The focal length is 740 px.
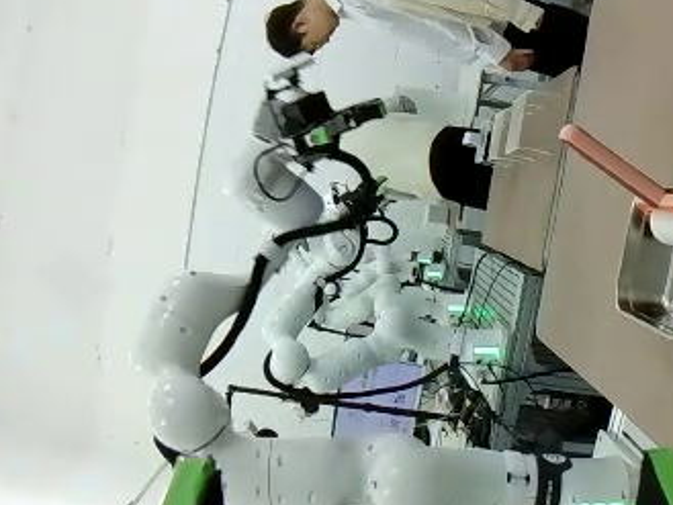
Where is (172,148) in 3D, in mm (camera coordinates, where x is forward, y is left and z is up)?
(4380, 993, 624)

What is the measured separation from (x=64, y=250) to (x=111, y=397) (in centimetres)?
95.9

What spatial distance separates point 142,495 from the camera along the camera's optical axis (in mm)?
4529

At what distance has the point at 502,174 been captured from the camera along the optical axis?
9.116ft

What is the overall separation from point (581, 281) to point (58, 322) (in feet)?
13.269

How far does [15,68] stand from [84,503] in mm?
2751

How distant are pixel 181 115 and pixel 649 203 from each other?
4.019 m

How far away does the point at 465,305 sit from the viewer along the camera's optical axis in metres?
2.929

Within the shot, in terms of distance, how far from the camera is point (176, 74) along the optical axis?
14.264 feet

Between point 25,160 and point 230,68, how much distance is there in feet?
4.575

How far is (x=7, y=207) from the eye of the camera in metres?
4.359

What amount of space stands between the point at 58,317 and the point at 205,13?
206.4 cm

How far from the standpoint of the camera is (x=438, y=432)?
109.76 inches

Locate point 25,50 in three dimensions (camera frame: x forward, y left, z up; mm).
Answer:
(4285, 1978, 1258)

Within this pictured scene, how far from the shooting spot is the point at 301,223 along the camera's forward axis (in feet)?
3.906

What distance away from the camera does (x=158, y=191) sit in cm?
439.5

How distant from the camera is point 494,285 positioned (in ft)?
8.229

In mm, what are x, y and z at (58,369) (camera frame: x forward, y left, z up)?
(4474, 1785, -719)
